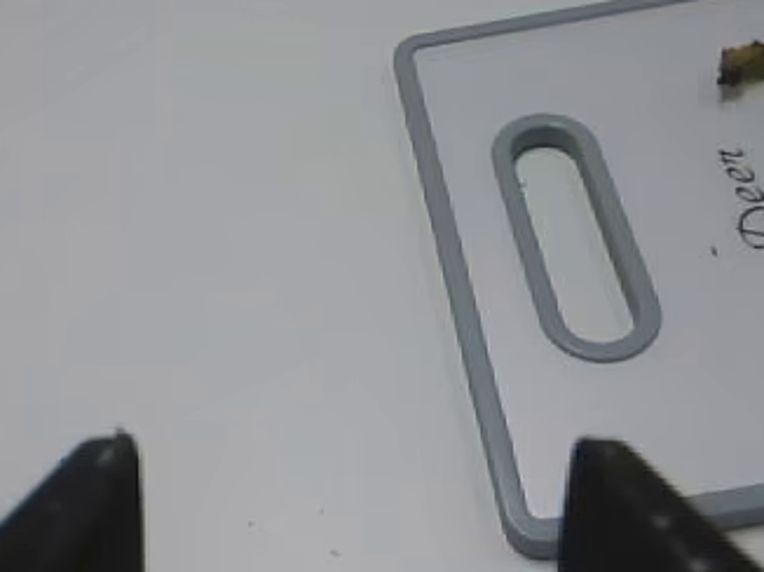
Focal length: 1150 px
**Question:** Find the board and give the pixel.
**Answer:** (x=467, y=277)

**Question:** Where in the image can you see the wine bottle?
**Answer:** I don't see a wine bottle.

